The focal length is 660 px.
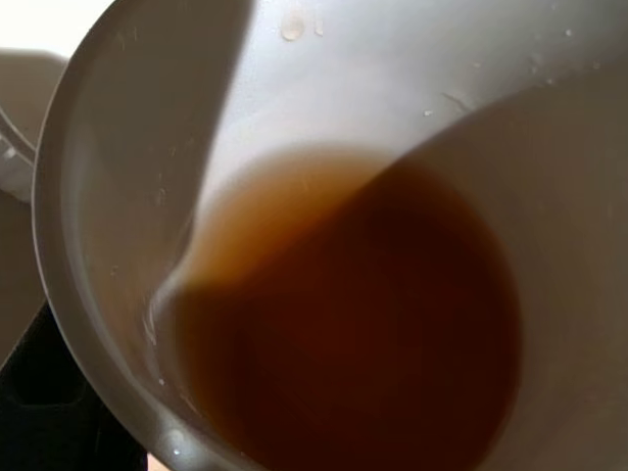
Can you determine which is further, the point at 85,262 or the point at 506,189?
the point at 506,189

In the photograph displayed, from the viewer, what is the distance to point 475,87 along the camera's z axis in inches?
4.10

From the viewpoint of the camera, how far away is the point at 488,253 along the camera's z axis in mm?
119

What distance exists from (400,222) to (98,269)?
0.214ft

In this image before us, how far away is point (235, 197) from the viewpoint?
0.113 metres

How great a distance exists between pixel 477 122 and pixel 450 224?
21 mm

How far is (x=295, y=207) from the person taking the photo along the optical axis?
0.120 m

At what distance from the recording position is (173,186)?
9.9 centimetres

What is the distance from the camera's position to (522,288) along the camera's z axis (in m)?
0.115

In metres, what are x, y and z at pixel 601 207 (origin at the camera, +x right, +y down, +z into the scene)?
(0.043, -0.004, 0.097)

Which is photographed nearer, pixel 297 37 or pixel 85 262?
pixel 85 262

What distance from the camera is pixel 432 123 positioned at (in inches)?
4.42

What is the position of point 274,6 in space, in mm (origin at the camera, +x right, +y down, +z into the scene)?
(-6, -32, 92)

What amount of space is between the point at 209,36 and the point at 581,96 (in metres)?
0.053

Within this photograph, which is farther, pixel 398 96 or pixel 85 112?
pixel 398 96

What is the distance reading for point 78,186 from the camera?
0.070 m

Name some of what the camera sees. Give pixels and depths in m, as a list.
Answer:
- cup [589,200]: 0.099 m

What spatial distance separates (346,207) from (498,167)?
0.093 ft
